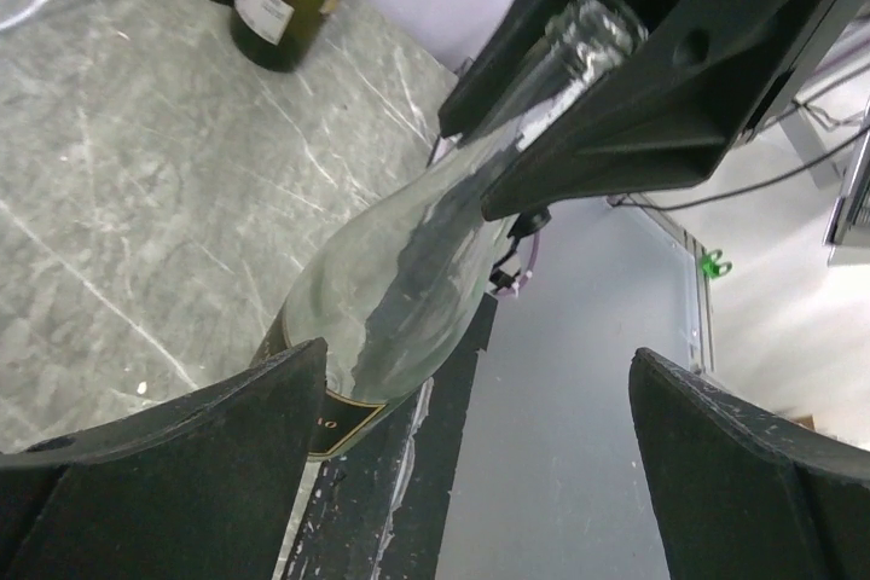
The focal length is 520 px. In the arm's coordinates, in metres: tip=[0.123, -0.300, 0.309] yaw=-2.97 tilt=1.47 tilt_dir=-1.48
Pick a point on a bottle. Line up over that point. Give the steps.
Bottle: pixel (387, 293)
Where the gripper would land: (217, 498)
Gap right in the picture ≈ -0.004 m
Gap up in the picture ≈ 0.046 m
Picture right, in the arm's axes = (cos(yaw), sin(yaw)) = (cos(-2.97), sin(-2.97)) = (-0.985, -0.171)
Picture up, in the arm's axes = (-sin(yaw), cos(yaw)) = (0.171, -0.985)
Move = gap right × picture right + gap up × picture up = -0.004 × (-0.985, -0.171) + 0.046 × (0.171, -0.985) = (0.012, -0.045) m
Goal = tip + move = (0.123, -0.300) + (0.012, -0.045) = (0.135, -0.345) m
Length of the move = √(0.012² + (-0.045)²) = 0.047 m
Lined up already (within 0.02 m)? 0.047 ≥ 0.02, so no
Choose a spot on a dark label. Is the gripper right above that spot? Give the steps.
Dark label: pixel (343, 417)
Where the gripper would land: (217, 498)
Gap right in the picture ≈ 0.017 m
Gap up in the picture ≈ 0.019 m
Picture right, in the arm's axes = (cos(yaw), sin(yaw)) = (cos(-2.97), sin(-2.97)) = (-0.985, -0.171)
Picture up, in the arm's axes = (-sin(yaw), cos(yaw)) = (0.171, -0.985)
Move = gap right × picture right + gap up × picture up = 0.017 × (-0.985, -0.171) + 0.019 × (0.171, -0.985) = (-0.013, -0.022) m
Goal = tip + move = (0.123, -0.300) + (-0.013, -0.022) = (0.110, -0.322) m
Length of the move = √((-0.013)² + (-0.022)²) = 0.026 m
Lined up (within 0.02 m)? 0.026 ≥ 0.02, so no
